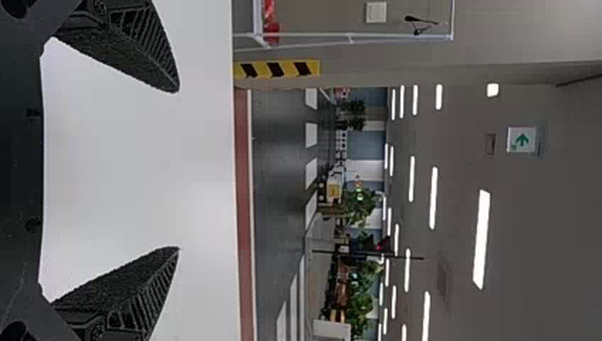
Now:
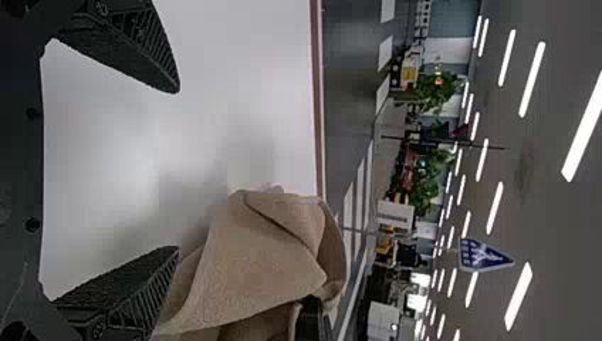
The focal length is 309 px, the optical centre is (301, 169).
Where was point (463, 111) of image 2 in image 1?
[384, 223]
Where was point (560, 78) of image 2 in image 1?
[453, 197]
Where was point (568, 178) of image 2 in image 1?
[479, 285]
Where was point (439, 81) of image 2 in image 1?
[360, 197]
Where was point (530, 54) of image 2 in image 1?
[428, 176]
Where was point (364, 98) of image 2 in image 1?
[294, 213]
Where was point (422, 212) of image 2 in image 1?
[359, 329]
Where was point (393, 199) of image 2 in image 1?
[329, 317]
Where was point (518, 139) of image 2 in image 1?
[434, 249]
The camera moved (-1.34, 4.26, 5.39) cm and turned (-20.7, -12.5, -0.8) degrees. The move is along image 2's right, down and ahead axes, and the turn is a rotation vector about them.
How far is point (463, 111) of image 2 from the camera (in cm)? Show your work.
In image 1: (384, 223)
Lens distortion: small
Without the rotation = (384, 223) rotated by (20.7, 12.5, 0.8) degrees = (463, 111)
Parallax in x = 463 − 463 = 0 px, too small to triangulate
Depth by eye ≈ 1246.8 cm
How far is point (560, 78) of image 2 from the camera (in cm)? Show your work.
In image 1: (453, 197)
Lens distortion: small
Without the rotation = (453, 197) rotated by (20.7, 12.5, 0.8) degrees = (557, 81)
Parallax in x = 557 − 560 = -3 px, too small to triangulate
Depth by eye ≈ 417.5 cm
